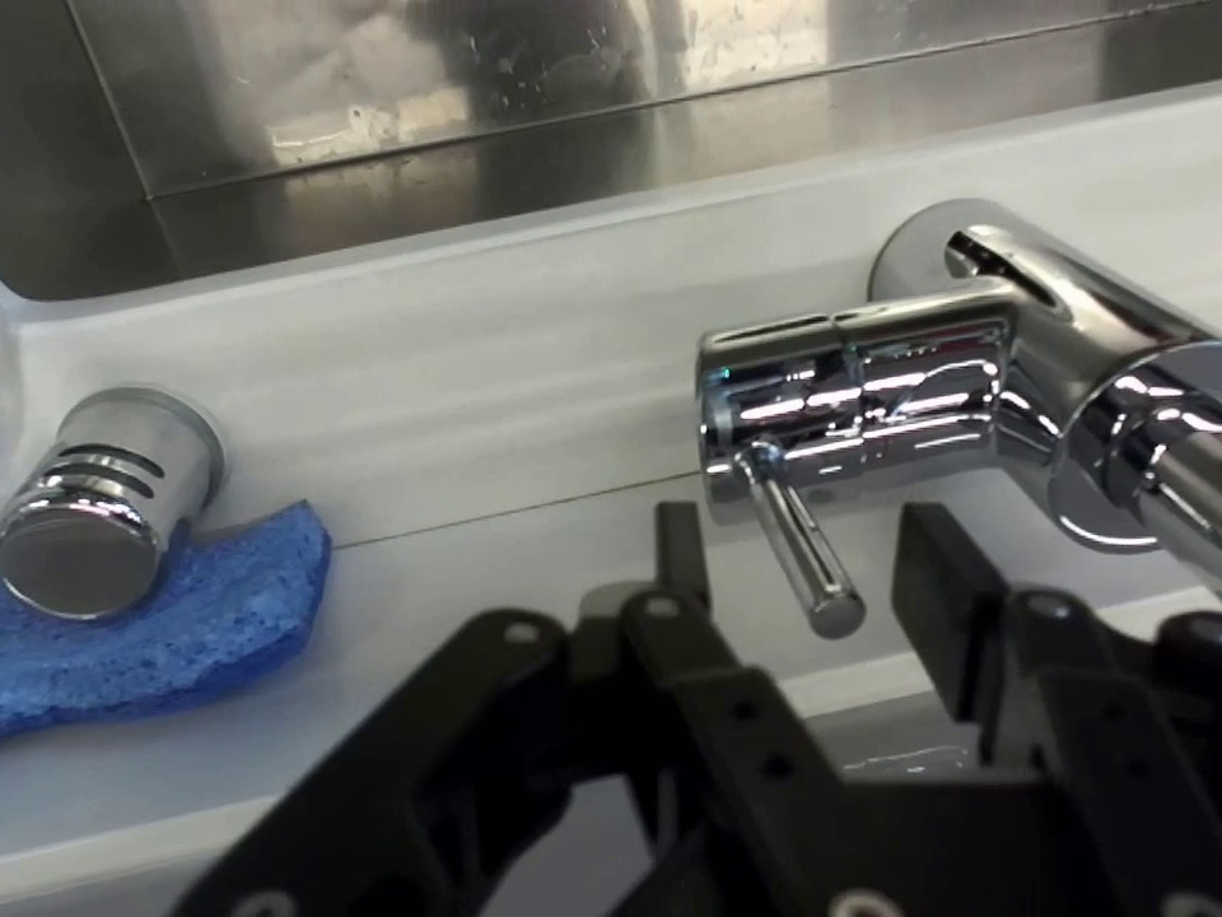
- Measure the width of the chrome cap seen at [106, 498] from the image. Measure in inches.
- It's about 1.5 in across.
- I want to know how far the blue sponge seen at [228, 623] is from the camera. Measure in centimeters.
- Roughly 23.5 cm from the viewpoint.
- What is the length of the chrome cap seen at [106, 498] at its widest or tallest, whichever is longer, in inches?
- 2.6 in.
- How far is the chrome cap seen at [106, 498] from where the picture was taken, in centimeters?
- Estimated at 22.9 cm.
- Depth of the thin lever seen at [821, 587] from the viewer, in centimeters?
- Depth: 16.8 cm.
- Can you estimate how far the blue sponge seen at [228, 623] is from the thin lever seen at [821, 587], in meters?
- Estimated: 0.152 m.
